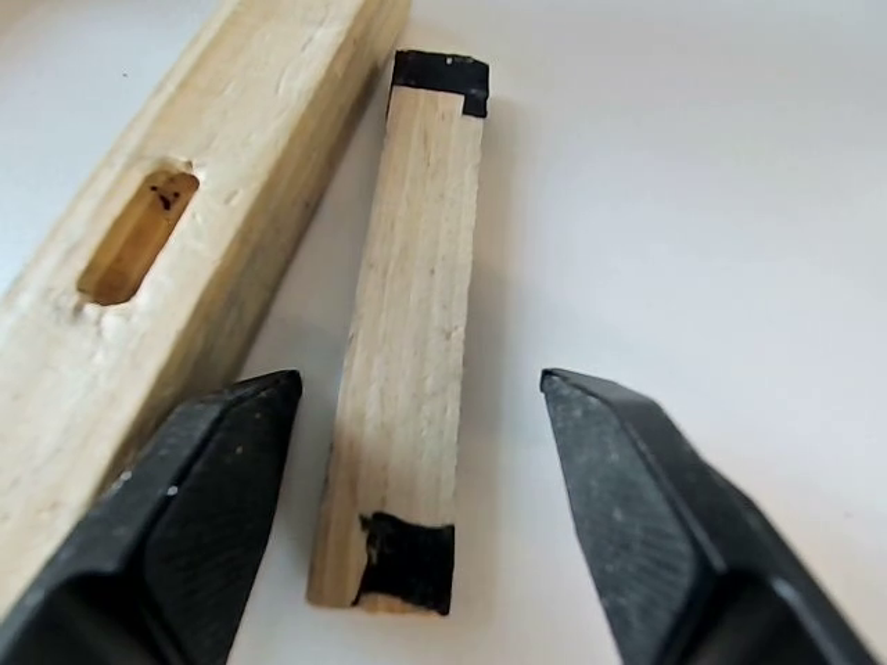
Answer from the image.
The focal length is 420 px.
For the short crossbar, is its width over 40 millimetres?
no

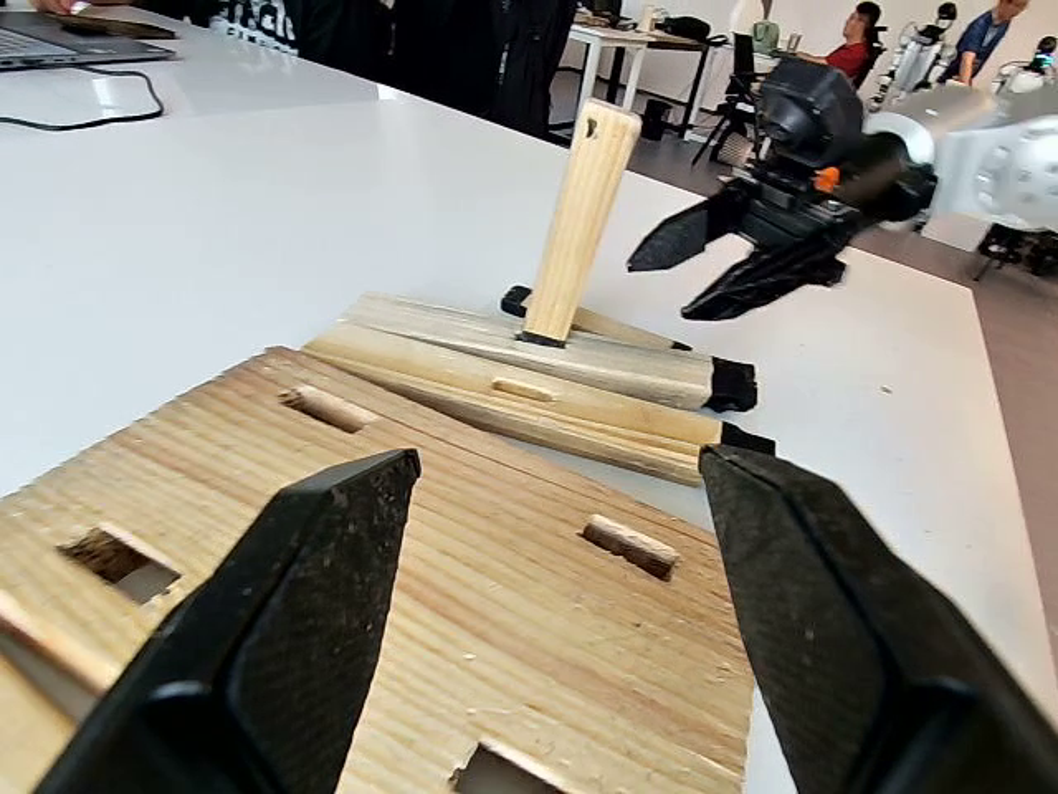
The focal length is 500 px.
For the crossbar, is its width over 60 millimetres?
no

